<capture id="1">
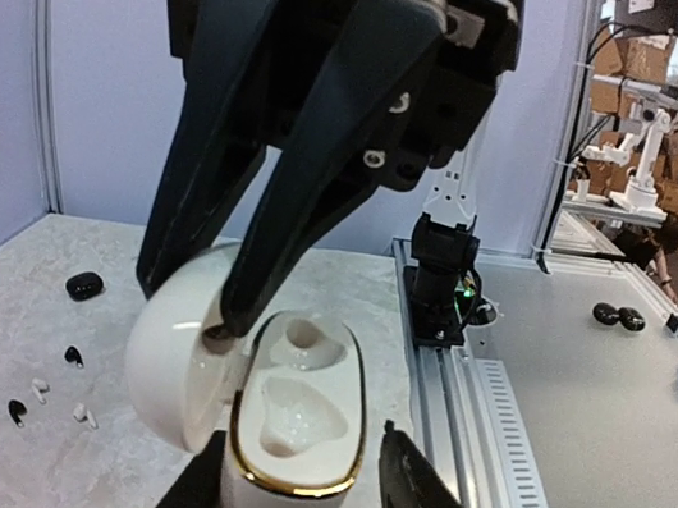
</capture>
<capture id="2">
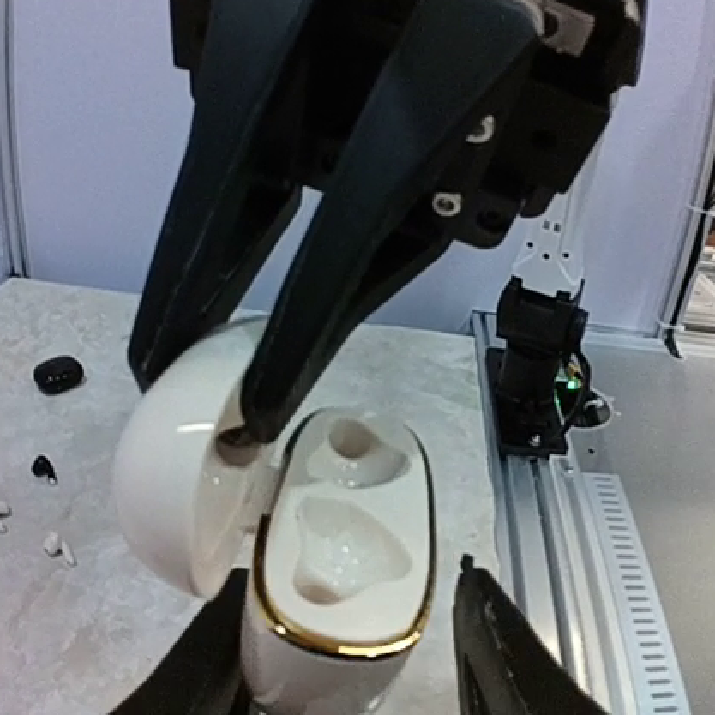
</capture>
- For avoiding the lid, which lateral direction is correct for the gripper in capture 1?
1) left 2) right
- 2)
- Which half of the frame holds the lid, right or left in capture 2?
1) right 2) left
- 2)
